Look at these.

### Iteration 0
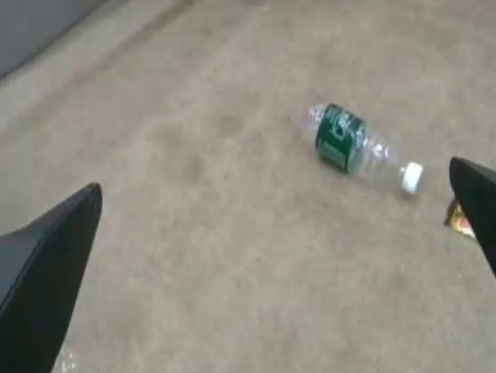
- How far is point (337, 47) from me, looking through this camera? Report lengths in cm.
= 88.4

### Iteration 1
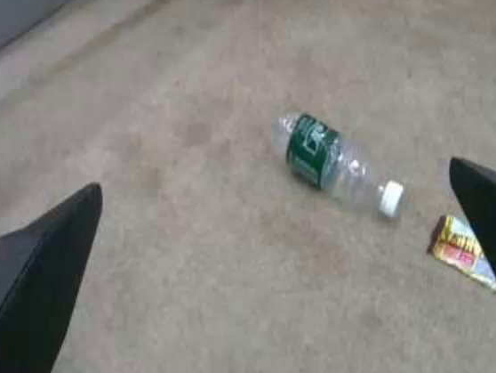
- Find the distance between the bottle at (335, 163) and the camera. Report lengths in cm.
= 55.5
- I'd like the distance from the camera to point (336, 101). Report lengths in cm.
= 72.2
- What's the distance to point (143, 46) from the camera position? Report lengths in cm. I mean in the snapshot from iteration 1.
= 84.2
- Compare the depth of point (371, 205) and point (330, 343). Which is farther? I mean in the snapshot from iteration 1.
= point (371, 205)
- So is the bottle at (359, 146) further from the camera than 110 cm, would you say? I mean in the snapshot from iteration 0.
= no
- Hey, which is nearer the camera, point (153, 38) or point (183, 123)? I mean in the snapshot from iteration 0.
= point (183, 123)
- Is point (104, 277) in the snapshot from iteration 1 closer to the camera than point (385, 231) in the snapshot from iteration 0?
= yes
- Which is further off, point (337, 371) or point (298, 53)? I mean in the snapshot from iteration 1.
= point (298, 53)
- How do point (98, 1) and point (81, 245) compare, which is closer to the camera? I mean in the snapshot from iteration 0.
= point (81, 245)
